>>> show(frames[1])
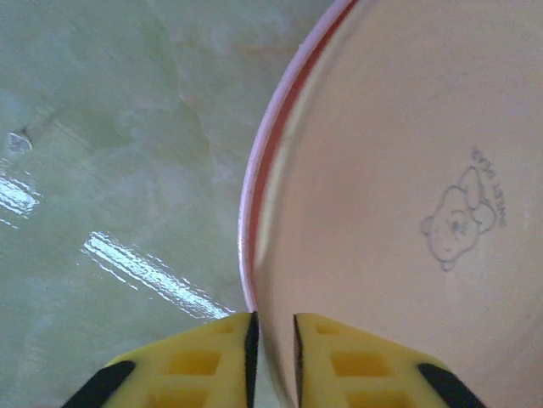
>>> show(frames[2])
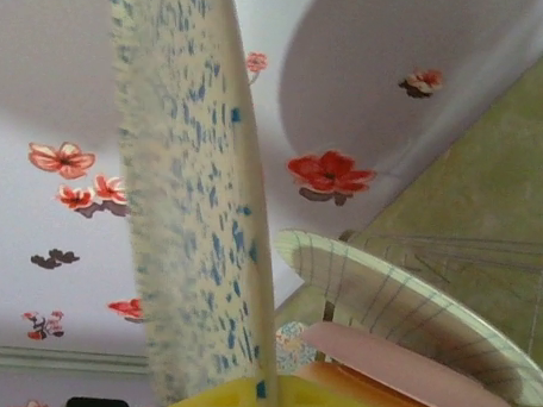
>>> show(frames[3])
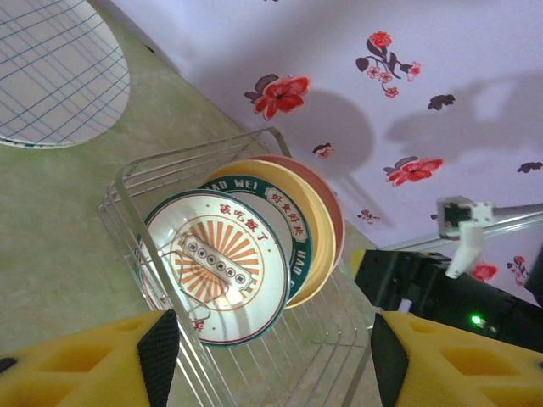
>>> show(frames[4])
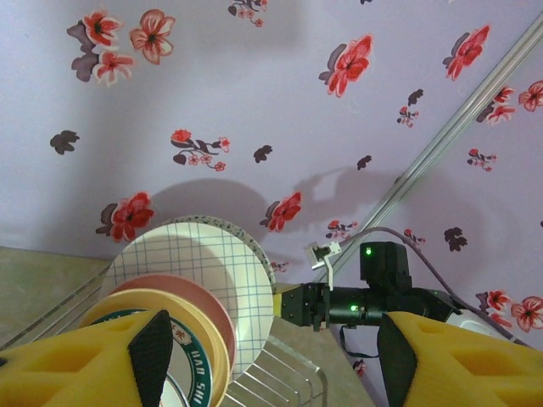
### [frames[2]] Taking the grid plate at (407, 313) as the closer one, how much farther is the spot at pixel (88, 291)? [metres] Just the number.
0.340

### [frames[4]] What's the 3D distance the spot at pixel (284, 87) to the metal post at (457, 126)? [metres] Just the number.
0.484

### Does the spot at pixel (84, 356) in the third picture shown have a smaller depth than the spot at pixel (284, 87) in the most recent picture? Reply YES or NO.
YES

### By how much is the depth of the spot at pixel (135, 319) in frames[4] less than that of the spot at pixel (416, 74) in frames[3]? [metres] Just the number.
0.453

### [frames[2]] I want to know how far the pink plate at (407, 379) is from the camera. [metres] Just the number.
0.325

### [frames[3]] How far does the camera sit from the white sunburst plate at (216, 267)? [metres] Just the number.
0.370

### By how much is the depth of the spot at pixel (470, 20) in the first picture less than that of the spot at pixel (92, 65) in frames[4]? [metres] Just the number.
0.336

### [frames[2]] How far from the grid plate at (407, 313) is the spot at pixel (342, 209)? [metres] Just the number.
0.264

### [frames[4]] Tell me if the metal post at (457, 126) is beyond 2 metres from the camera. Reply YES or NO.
NO

